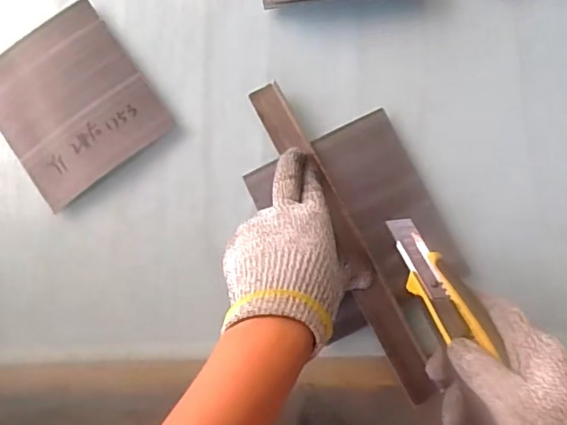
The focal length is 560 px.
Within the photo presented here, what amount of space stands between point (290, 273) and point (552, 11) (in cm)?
32.8

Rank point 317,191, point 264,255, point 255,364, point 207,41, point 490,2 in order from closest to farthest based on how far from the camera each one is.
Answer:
point 255,364 → point 264,255 → point 317,191 → point 490,2 → point 207,41

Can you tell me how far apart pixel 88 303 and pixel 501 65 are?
410 millimetres

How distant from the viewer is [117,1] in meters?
0.538

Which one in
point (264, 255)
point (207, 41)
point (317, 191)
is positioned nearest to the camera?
point (264, 255)

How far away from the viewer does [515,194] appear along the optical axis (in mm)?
455

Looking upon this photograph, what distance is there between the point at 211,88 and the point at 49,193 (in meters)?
0.169

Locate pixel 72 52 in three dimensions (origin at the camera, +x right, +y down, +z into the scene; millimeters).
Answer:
(-191, -146, 531)

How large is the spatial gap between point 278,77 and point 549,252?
10.99 inches

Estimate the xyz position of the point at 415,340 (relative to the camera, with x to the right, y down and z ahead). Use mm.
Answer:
(104, 101, 430)

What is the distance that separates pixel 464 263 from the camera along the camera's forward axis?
44.1 centimetres

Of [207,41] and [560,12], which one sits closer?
[560,12]

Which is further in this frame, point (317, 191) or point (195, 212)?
point (195, 212)

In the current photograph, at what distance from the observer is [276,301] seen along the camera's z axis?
1.117 ft

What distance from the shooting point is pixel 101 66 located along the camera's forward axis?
544 millimetres

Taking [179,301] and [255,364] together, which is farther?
[179,301]

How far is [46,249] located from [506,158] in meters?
0.406

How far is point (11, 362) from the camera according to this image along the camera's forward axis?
493 mm

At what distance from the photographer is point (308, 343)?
334mm

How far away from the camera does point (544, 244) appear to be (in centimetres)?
44.4

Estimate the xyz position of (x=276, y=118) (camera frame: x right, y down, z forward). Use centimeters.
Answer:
(-0.5, -8.0, 48.0)

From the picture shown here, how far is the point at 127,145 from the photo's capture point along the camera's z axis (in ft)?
1.645

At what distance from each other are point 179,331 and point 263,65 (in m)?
0.246
